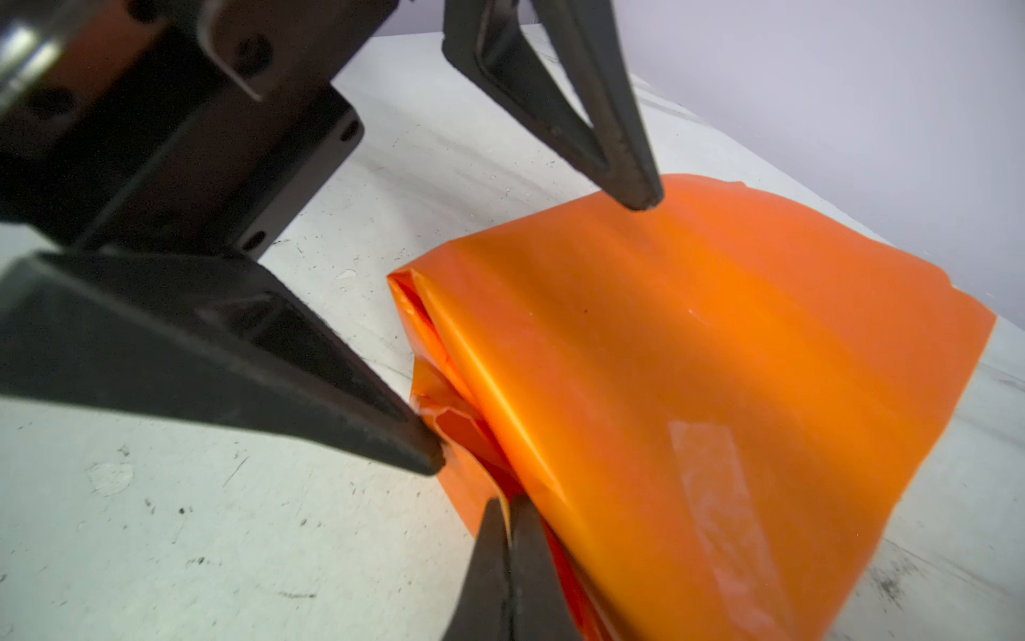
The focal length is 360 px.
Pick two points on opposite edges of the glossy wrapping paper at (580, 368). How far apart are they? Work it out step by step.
Physical size ≈ 15.7 cm
Edge pixels: (389, 280), (890, 512)
Size in the image = √((890 - 389)² + (512 - 280)²) = 552 px
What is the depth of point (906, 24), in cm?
28.5
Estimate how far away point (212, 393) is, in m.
0.063
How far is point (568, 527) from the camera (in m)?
0.081
